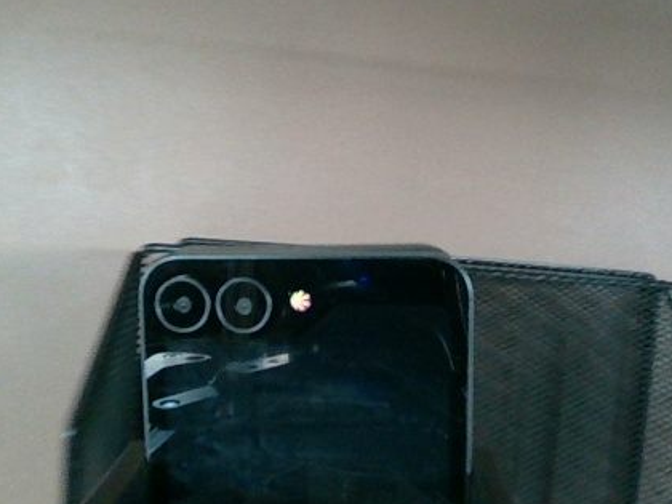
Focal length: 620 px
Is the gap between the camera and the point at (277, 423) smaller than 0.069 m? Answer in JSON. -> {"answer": false}
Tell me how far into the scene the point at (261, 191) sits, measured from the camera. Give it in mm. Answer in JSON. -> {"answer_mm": 301}
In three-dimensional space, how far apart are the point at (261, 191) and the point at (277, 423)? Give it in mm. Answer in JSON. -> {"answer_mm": 176}
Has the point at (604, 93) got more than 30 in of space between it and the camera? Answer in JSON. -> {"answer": false}
